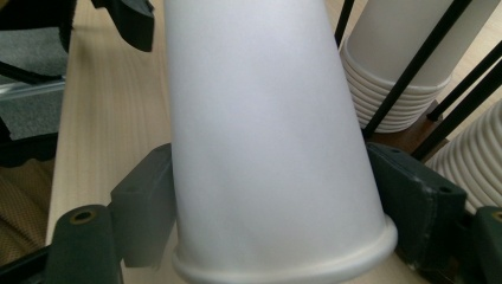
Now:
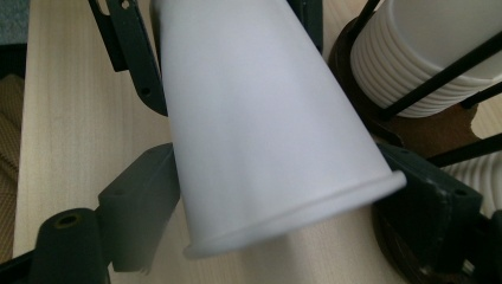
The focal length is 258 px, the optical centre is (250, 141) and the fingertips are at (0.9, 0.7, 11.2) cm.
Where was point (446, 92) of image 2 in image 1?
[407, 103]
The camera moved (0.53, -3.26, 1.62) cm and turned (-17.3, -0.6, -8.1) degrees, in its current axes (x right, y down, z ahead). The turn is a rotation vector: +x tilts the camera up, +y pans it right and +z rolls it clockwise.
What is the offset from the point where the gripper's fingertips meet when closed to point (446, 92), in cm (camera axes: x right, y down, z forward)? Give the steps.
Match in image 1: (407, 103)
Lens distortion: small
Corrected for the turn = (407, 103) rotated by (17.3, 0.6, 8.1) degrees = (434, 43)
Parallax in y = 43 - 92 = -49 px
Pixels from centre = 43 - 141 = -98 px
Depth = (focal length · move down - pixels from centre · move ahead) / parallax = (258 · (-3.26) - (-98) · 1.62) / (-49) = (-841.08 - (-158.76)) / (-49) = -682.32 / (-49) = 13.9 cm
Right of the camera ≈ 10.7 cm
Down from the camera ≈ -2.7 cm
From the fingertips = (right, down, depth) - fingertips = (10.7, -2.7, 13.9) - (0.9, 0.7, 11.2) = (9.8, -3.4, 2.7) cm
Would the fingertips close on that exact spot? no
